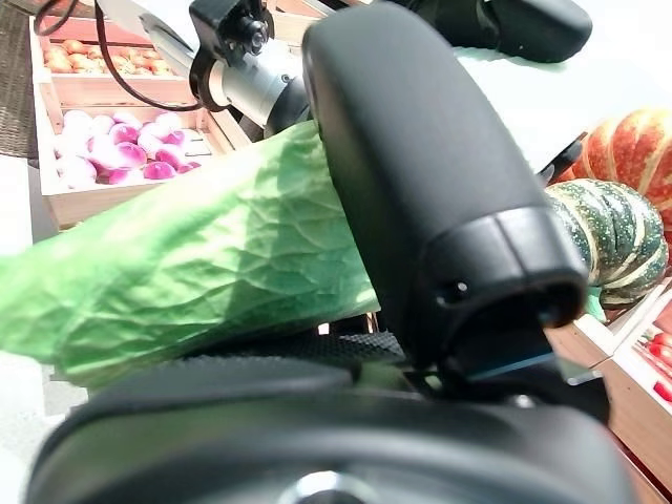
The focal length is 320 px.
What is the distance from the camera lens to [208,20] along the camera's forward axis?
0.18 metres

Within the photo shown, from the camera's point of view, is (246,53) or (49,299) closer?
(49,299)

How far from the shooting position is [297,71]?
197 millimetres

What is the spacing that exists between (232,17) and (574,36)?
0.17 meters

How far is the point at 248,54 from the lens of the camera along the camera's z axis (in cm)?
19.2

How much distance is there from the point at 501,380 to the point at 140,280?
0.08 metres

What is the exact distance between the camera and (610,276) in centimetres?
33.7

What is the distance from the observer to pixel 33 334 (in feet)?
0.26

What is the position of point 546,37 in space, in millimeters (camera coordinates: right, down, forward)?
(78, -76, 115)

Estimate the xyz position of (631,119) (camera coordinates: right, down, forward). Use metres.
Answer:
(0.385, -0.164, 0.406)

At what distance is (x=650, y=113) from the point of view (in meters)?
0.39

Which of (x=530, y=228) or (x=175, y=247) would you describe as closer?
(x=530, y=228)

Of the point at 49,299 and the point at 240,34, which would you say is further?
the point at 240,34

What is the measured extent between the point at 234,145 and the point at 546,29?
787 millimetres

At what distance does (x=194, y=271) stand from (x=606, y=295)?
446 mm

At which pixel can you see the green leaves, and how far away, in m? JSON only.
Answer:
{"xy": [210, 263], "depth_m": 0.086}

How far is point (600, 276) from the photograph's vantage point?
33.5cm

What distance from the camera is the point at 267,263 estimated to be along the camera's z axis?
0.293 ft
